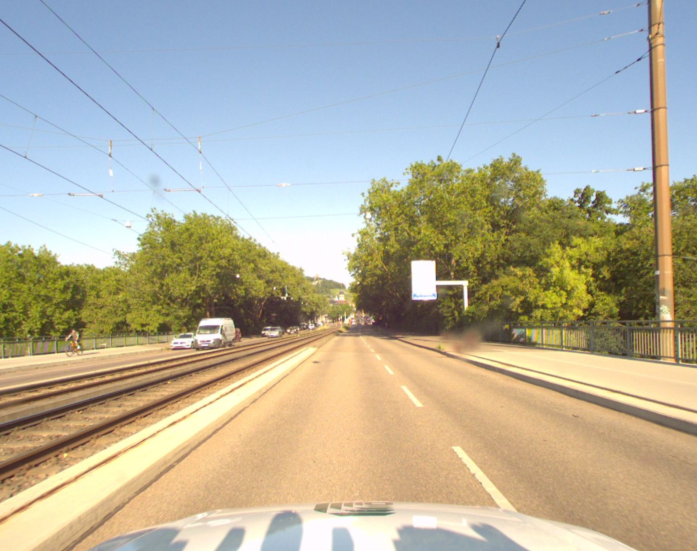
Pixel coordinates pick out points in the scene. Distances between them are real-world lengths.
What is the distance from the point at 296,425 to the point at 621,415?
5.18 m

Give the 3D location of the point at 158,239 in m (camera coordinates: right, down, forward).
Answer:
(-23.50, -4.24, 60.61)

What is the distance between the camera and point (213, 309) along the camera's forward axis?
74.4 m

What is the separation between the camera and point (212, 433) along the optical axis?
22.2ft

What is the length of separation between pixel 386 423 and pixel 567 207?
30.4 meters

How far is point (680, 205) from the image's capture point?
30.5 metres

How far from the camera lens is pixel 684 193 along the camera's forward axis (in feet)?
102

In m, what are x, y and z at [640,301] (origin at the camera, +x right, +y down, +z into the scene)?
(14.87, 1.33, 24.60)

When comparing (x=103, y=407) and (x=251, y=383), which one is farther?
(x=251, y=383)

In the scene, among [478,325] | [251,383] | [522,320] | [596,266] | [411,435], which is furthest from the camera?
[478,325]

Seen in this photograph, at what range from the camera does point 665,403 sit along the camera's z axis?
7.58 metres

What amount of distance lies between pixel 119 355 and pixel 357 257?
37.6 m

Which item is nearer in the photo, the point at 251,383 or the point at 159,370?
the point at 251,383

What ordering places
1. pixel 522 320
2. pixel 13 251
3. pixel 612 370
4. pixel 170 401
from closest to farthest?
pixel 170 401 < pixel 612 370 < pixel 522 320 < pixel 13 251

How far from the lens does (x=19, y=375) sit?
2067 centimetres

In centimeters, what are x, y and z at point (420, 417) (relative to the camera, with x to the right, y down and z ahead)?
(116, 227, 762)

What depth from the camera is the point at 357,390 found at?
441 inches

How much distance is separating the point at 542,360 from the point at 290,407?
10.2 m

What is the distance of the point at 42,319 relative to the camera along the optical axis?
230 feet

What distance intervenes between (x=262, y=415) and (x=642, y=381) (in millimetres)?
7913

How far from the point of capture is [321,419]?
301 inches

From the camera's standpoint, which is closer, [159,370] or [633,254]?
[159,370]

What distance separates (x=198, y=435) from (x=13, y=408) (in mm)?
5368
